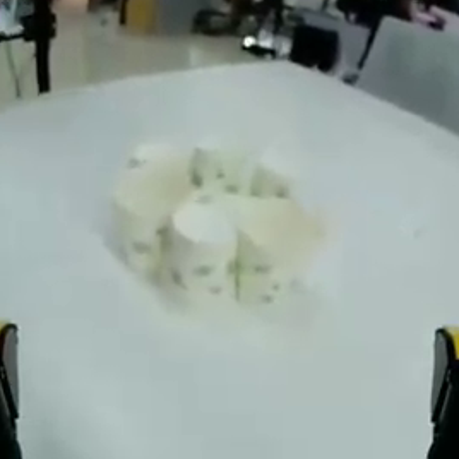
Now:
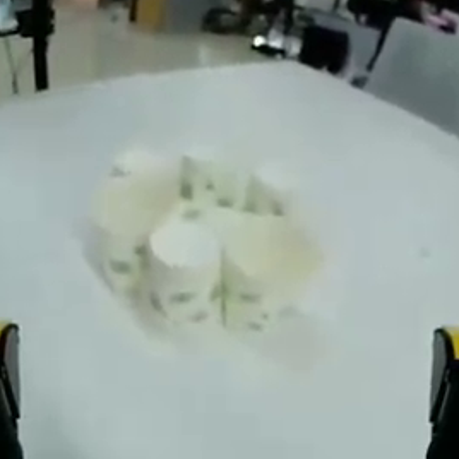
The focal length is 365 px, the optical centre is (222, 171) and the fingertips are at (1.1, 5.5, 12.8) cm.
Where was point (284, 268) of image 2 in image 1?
[290, 243]
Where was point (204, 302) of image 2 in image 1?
[221, 276]
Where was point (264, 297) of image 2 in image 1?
[274, 268]
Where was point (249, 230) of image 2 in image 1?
[256, 212]
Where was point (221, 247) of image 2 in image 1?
[235, 226]
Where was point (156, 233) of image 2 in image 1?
[177, 214]
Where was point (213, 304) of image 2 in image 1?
[228, 278]
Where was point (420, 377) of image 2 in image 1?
[420, 369]
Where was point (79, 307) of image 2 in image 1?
[102, 288]
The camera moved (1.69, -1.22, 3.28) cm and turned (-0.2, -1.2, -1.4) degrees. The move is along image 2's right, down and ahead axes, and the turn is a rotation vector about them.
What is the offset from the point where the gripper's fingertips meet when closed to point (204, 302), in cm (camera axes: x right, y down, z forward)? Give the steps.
Match in image 1: (221, 276)
Lens distortion: too large to triangulate
Estimated depth ≈ 25.8 cm
Right of the camera ≈ -1.3 cm
Down from the camera ≈ 9.7 cm
Offset = (right, down, depth) - fingertips = (-1.3, 9.7, 25.8) - (1.1, 5.5, 12.8) = (-2.4, 4.2, 13.0) cm
Between the fingers? no
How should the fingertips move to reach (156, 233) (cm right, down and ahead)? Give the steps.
Match in image 1: (177, 214)
Lens distortion: small
With the camera's turn undone = (177, 214) rotated by (0.2, 1.2, 1.4) degrees = (184, 212)
Disparity in x = 184 - 156 = 28 px
Pixels from centre = 184 - 222 = -38 px
Depth = (focal length × move right - pixels from centre × move ahead) / disparity = (365 × 1.69 - (-38) × 3.28) / 28 = (616.85 - (-124.64)) / 28 = 741.49 / 28 = 26.5 cm
Right of the camera = (x - centre x) × depth / focal length = (156 - 222) × 26.5 / 365 = -4.8 cm
Down from the camera = (y - centre y) × depth / focal length = (233 - 171) × 26.5 / 365 = 4.5 cm
Offset = (right, down, depth) - fingertips = (-4.8, 4.5, 26.5) - (1.1, 5.5, 12.8) = (-5.9, -1.0, 13.7) cm
Between the fingers? no
